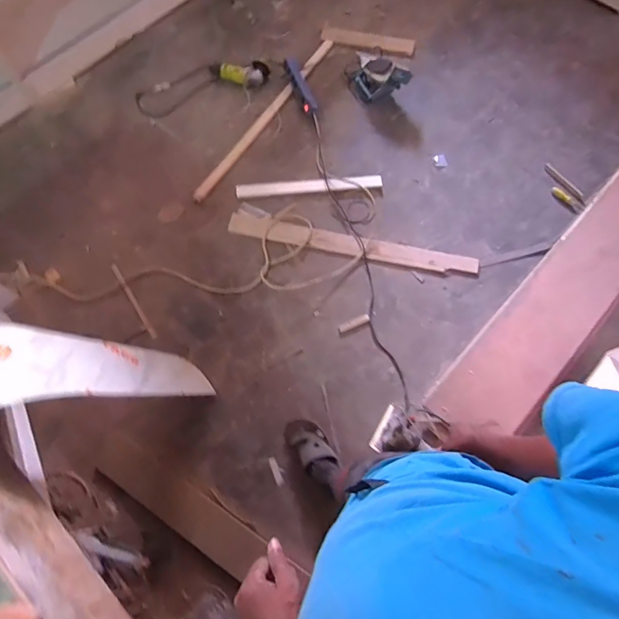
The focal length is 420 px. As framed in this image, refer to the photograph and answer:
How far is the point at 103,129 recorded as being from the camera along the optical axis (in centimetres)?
199.1

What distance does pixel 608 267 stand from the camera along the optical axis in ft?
5.104

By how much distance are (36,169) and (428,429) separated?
6.624 ft

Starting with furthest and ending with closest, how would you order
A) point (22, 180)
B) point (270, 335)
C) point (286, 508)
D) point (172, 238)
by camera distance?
point (22, 180), point (172, 238), point (270, 335), point (286, 508)

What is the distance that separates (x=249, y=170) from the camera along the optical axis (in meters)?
1.846

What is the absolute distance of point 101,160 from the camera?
1.925 metres

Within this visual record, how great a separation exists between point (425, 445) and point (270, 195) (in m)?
1.142

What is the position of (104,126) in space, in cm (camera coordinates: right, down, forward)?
(-96.3, -86.1, 199.5)

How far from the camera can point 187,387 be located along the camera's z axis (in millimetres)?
1323

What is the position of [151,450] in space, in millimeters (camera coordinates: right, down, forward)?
(-552, 494, 1484)

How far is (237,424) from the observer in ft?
4.751

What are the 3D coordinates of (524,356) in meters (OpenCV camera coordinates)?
(0.751, 0.165, 1.479)

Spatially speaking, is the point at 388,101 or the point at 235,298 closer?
the point at 235,298

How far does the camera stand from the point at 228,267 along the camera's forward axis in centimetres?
168.4

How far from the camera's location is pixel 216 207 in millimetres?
1774

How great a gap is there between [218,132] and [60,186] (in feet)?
2.431

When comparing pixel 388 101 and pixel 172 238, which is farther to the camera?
pixel 388 101

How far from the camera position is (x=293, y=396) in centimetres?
150.3

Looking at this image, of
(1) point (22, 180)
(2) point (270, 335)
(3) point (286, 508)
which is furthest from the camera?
(1) point (22, 180)

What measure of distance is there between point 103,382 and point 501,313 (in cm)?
130.6

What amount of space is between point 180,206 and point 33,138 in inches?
34.49

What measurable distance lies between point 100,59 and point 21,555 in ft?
7.200

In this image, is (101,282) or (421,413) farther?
(101,282)
